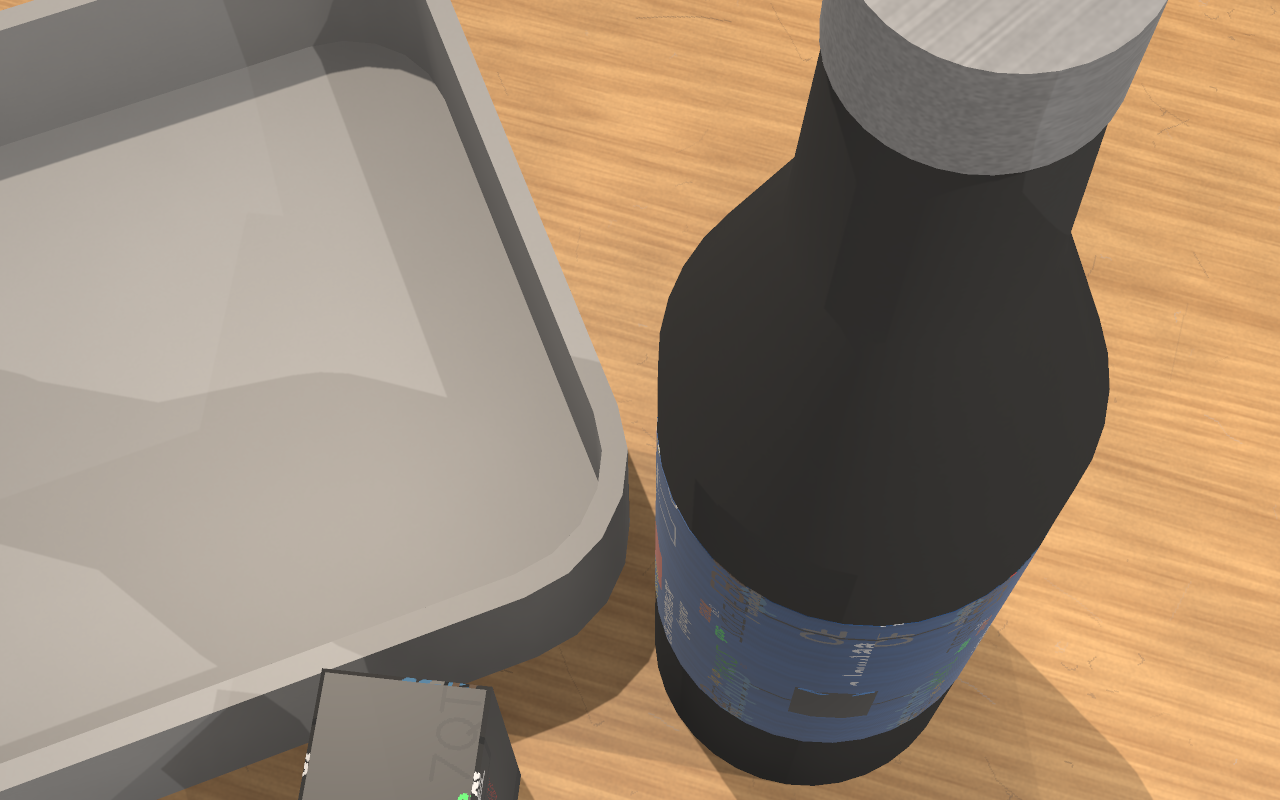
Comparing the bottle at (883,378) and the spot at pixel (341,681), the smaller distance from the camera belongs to the bottle at (883,378).
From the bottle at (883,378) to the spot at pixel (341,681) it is 125 mm.
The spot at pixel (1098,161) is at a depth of 415 mm.
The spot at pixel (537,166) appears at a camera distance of 415 mm.
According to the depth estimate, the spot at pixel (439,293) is 400 mm from the camera.
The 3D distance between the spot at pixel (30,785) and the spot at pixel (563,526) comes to 115 mm.
